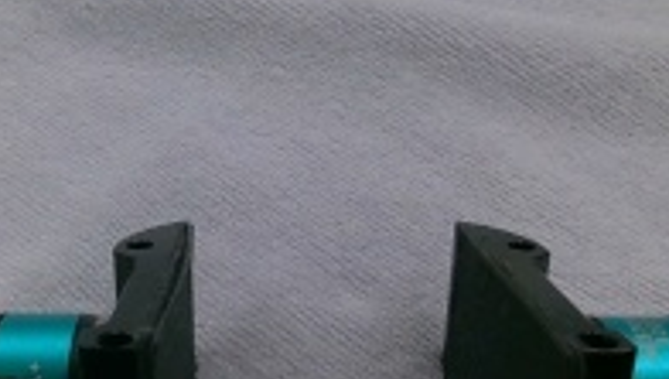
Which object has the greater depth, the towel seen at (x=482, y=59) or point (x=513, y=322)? towel seen at (x=482, y=59)
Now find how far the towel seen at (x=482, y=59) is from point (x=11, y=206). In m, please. 0.084
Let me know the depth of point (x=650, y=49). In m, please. 0.135
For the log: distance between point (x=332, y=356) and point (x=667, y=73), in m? 0.076
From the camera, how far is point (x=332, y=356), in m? 0.100
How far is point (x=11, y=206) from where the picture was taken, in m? 0.120
